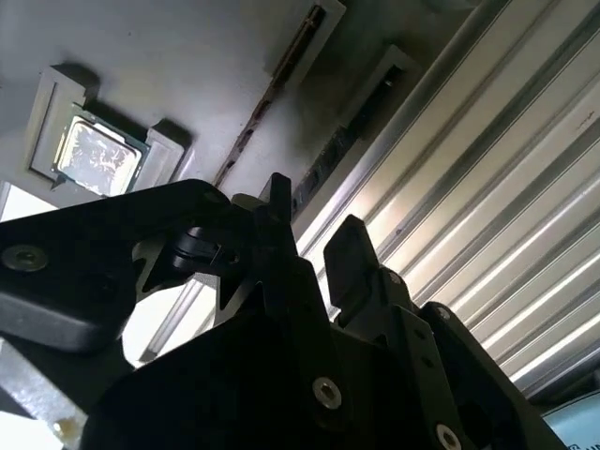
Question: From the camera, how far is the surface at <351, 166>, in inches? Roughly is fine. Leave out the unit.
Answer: 7

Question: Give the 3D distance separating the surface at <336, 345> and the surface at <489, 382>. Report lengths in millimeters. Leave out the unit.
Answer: 40

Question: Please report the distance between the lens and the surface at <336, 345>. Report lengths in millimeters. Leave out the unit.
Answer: 81

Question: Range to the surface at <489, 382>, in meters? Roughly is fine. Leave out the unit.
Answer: 0.09

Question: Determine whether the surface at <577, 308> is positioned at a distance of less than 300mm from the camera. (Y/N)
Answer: Y

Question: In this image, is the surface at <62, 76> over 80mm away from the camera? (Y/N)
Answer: Y

